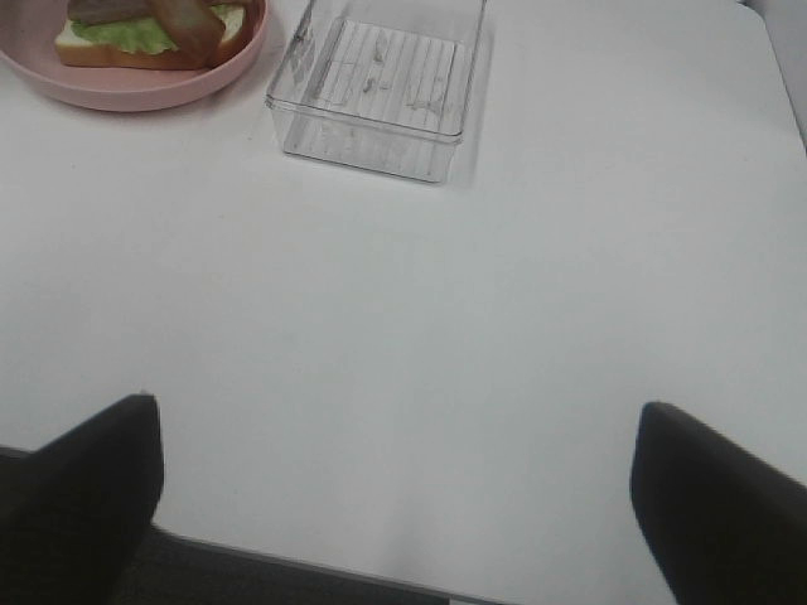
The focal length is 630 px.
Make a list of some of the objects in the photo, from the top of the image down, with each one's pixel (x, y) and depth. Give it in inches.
pink plate: [28, 28], 18.9 in
green lettuce: [145, 35], 18.2 in
bread slice: [73, 51], 17.9 in
clear plastic container: [385, 86], 19.6 in

